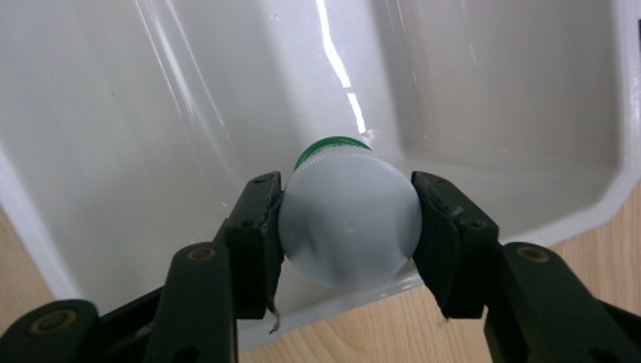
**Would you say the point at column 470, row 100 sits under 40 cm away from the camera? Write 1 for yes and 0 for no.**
1

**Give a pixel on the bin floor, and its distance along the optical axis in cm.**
column 188, row 114, 20.2 cm

